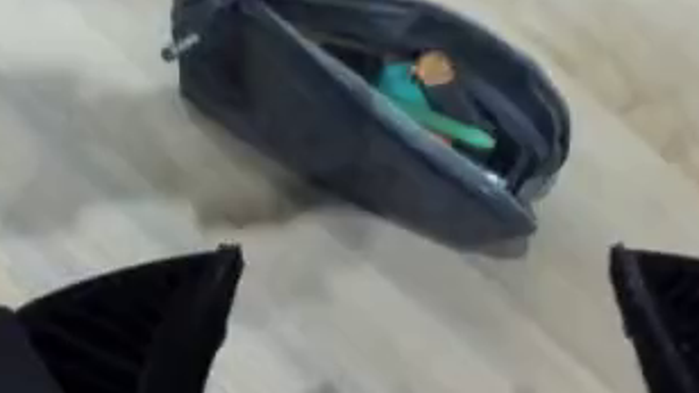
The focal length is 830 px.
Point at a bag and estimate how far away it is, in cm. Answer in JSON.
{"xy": [298, 46], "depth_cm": 42.2}
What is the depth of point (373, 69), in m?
0.49
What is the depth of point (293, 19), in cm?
44.6
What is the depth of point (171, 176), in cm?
49.2
